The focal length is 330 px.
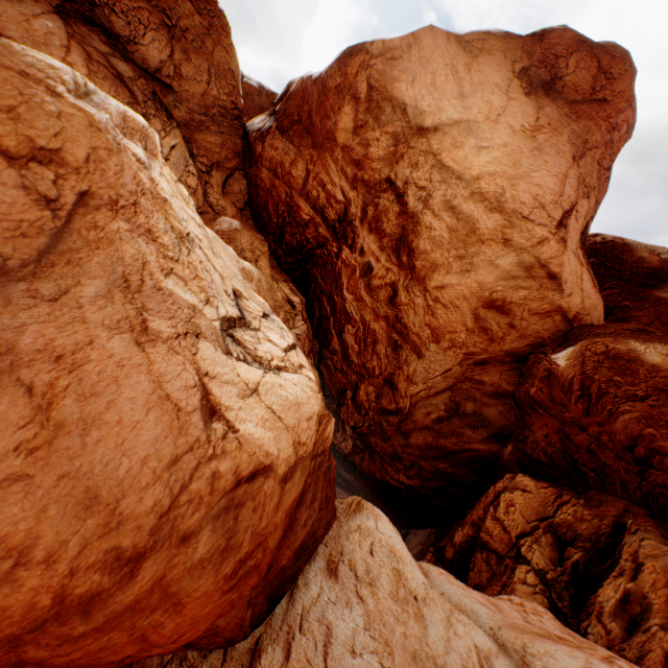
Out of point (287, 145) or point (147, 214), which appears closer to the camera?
point (147, 214)

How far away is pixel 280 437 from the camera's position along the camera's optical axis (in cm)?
629

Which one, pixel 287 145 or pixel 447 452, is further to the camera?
pixel 287 145

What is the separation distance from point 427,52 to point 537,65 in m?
5.99

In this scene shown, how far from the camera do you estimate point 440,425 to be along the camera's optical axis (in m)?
15.2

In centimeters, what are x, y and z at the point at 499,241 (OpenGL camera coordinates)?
(672, 375, -1357)

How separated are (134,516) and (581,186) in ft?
66.0

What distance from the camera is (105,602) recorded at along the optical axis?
3.83 m

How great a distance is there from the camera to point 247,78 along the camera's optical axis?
27.0m

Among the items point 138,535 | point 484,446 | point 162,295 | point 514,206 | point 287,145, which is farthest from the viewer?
point 287,145

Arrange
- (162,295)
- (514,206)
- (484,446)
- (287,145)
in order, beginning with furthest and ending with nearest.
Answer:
1. (287,145)
2. (484,446)
3. (514,206)
4. (162,295)

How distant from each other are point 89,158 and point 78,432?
359 cm

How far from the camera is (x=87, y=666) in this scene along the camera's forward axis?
4273mm

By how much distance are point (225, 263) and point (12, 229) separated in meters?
4.88

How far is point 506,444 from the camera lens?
15180 millimetres

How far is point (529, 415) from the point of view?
14.3 metres

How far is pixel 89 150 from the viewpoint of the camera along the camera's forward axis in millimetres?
4508

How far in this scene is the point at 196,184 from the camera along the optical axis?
16500mm

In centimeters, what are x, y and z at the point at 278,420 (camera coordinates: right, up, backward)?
(-107, -165, -640)

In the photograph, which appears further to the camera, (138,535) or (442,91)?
(442,91)

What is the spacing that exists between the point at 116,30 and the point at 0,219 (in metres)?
17.9

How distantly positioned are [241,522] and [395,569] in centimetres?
337

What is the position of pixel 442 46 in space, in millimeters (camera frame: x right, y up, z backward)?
(4329, 11522, -13383)
